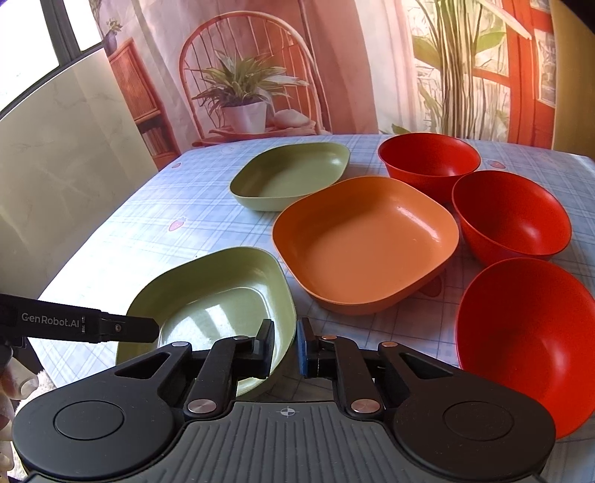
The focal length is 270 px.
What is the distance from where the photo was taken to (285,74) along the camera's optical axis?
52.3cm

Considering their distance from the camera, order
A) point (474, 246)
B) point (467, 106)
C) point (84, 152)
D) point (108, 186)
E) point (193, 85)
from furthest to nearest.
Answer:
point (108, 186)
point (84, 152)
point (193, 85)
point (467, 106)
point (474, 246)

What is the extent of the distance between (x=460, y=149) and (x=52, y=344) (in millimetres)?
581

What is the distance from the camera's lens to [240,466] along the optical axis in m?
0.039

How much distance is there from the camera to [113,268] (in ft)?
1.151

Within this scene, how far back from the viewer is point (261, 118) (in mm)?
638

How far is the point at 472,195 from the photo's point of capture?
8.44 inches

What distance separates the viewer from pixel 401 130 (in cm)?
50.9

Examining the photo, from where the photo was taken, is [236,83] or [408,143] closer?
[408,143]

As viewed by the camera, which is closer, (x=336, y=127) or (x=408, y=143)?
(x=408, y=143)

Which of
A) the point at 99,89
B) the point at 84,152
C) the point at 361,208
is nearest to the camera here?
the point at 361,208

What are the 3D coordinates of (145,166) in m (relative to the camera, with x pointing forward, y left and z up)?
(1.016, 0.582, 0.391)

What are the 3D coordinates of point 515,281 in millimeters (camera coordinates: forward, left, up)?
(138, -155, -15)

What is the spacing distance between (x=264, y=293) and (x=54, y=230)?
1108mm

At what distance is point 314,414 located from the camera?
5.5 cm

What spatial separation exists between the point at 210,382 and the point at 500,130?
0.607 meters

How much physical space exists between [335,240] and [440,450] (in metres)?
0.231

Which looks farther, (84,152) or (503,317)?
(84,152)

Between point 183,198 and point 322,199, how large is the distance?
268mm

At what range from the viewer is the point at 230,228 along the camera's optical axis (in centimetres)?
33.3

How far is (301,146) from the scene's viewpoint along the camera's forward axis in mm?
388

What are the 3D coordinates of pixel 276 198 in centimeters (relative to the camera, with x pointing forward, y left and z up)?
(29.4, 0.8, 6.5)

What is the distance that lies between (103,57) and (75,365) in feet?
3.524
